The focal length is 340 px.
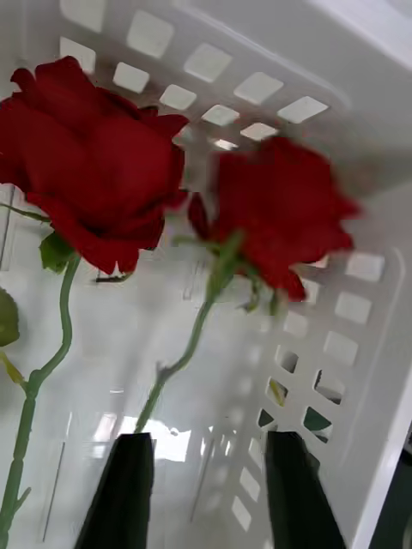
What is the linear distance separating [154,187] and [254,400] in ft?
0.60

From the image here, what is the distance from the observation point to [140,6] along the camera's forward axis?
0.376ft

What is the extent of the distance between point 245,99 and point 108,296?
132 mm

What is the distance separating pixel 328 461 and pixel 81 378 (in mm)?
155

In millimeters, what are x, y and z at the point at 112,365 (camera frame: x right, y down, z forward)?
(-57, 58, 216)

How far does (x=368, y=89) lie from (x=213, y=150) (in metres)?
0.10

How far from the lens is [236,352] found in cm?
24.8

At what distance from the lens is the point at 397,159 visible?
0.580 feet

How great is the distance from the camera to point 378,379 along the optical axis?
0.17 meters

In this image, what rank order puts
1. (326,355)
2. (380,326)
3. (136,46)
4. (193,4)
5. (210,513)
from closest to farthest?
(193,4) < (136,46) < (380,326) < (326,355) < (210,513)

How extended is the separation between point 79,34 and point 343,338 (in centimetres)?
20.1

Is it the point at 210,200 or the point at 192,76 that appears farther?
the point at 210,200

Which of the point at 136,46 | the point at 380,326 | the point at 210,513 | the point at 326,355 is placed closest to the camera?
the point at 136,46

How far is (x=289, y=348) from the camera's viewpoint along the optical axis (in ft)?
0.78

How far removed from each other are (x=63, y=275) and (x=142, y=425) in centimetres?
11.4

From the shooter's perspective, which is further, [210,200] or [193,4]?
[210,200]

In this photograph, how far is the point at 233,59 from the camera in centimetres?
13.3

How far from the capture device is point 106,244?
137 millimetres

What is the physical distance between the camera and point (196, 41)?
0.13 metres

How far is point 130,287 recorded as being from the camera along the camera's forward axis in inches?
8.26

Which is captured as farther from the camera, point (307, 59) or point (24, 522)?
point (24, 522)

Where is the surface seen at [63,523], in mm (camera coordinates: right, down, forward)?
(-93, 166, 223)

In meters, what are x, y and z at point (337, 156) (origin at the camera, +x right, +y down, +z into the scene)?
(0.079, -0.070, 0.195)
